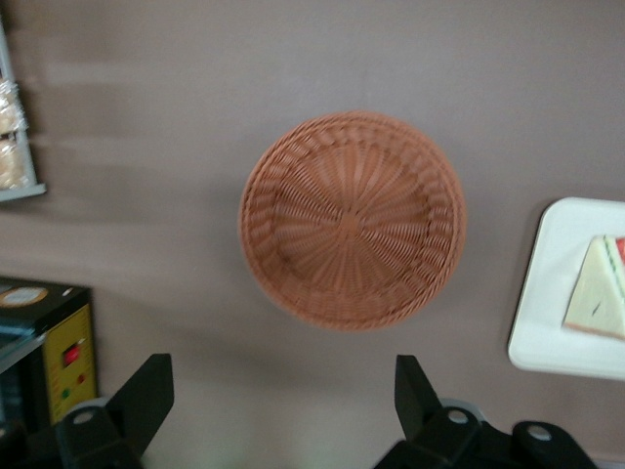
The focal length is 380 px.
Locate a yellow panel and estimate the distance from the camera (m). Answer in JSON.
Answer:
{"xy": [59, 352], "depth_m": 0.534}

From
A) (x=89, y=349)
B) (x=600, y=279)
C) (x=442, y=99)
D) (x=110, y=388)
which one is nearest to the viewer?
(x=442, y=99)

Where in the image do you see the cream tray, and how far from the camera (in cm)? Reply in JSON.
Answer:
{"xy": [561, 283], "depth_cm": 54.8}

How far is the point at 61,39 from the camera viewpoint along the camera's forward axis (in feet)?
1.657

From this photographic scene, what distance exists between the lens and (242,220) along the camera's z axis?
497 mm

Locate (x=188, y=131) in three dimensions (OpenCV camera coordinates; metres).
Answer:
(-0.176, -0.151, 0.527)

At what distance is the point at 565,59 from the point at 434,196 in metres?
0.233

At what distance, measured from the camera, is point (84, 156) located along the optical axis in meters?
0.546

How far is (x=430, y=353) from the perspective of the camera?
0.594 metres

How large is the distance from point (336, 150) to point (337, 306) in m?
0.220

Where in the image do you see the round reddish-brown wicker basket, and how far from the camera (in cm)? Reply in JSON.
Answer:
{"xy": [352, 220], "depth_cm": 53.4}

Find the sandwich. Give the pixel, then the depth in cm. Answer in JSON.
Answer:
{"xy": [598, 293], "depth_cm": 54.8}

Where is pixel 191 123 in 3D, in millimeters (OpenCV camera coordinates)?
(-171, -161, 524)

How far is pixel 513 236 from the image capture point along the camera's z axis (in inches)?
21.10

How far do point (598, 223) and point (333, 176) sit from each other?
1.223 feet

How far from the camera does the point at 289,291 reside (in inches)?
21.33

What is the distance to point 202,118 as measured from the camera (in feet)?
1.708

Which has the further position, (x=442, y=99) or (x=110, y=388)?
(x=110, y=388)

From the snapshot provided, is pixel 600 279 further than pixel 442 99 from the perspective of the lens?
Yes

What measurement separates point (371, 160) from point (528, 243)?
0.256 meters

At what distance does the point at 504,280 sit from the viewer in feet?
1.819
